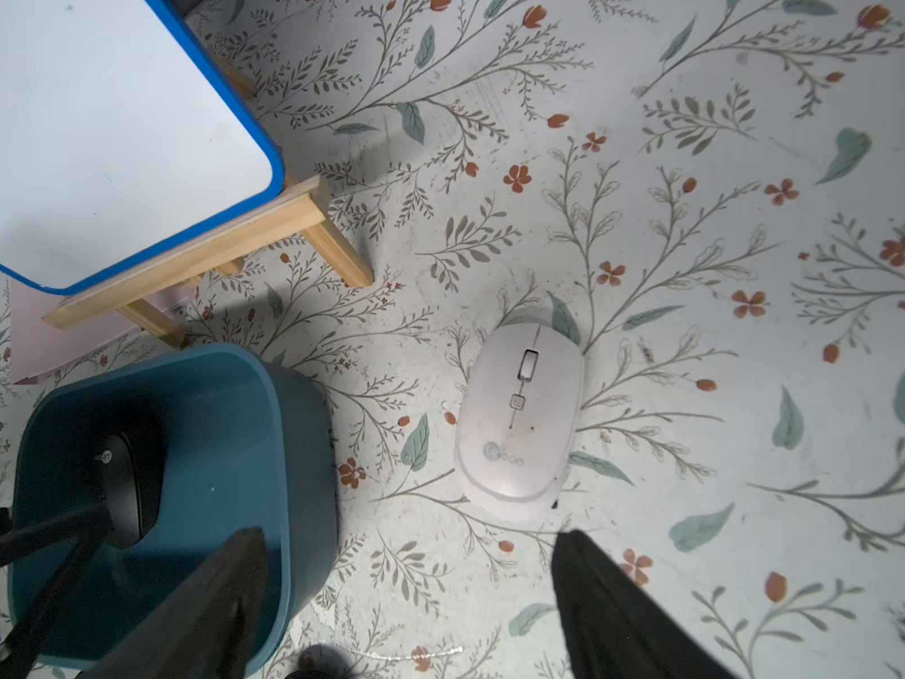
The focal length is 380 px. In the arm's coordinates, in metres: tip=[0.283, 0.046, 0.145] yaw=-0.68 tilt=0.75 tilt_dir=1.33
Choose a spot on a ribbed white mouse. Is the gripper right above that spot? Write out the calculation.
Ribbed white mouse: pixel (521, 404)
Where the gripper would land: (492, 483)
Offset right in the picture ~ 0.016 m
Offset up in the picture ~ 0.036 m
Picture right, in the arm's axes = (cos(yaw), sin(yaw)) = (cos(-0.68), sin(-0.68)) = (0.778, -0.629)
Picture up, in the arm's axes = (-sin(yaw), cos(yaw)) = (0.629, 0.778)
Move = offset right * picture right + offset up * picture up = 0.016 * (0.778, -0.629) + 0.036 * (0.629, 0.778) = (0.035, 0.018) m
Target = tip + move = (0.283, 0.046) + (0.035, 0.018) = (0.318, 0.064) m
Distance to move = sqrt(0.035**2 + 0.018**2) = 0.039 m
Lined up (within 0.02 m)? 0.039 >= 0.02, so no
